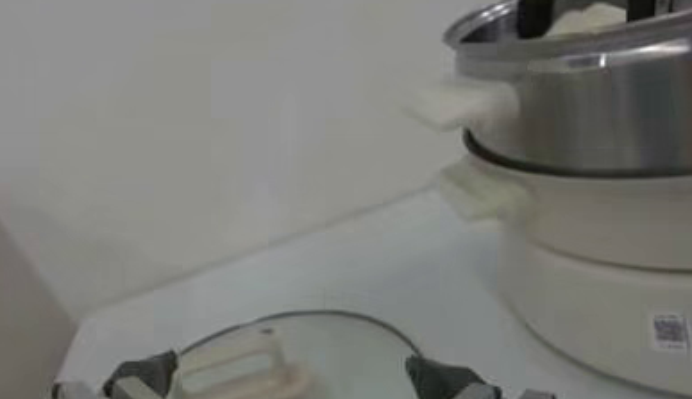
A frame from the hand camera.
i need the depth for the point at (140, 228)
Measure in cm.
67.9cm
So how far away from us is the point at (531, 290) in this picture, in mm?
412mm
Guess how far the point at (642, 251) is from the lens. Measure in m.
0.324m
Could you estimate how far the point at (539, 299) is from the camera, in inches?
16.0in
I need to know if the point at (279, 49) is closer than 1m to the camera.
yes
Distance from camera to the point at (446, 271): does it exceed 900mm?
no
